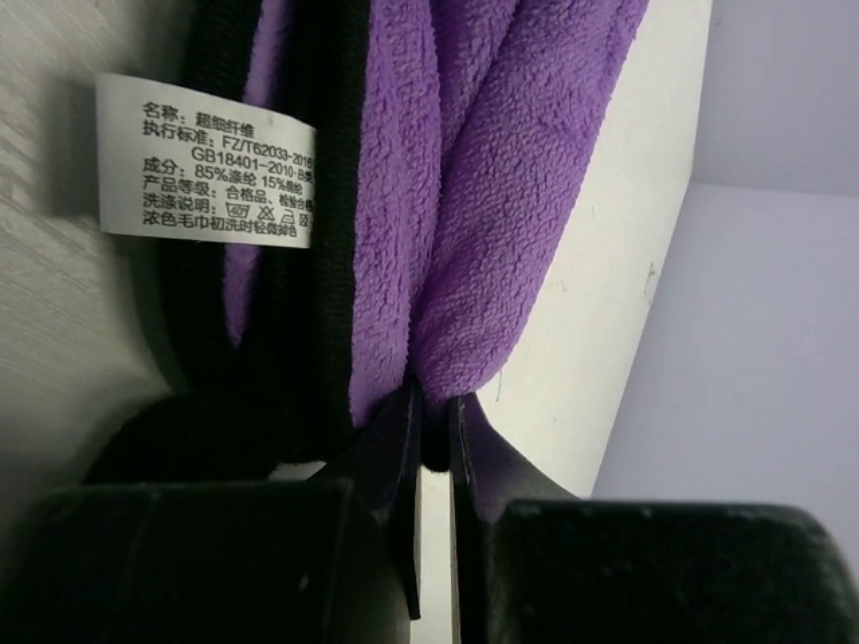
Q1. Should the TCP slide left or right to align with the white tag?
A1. left

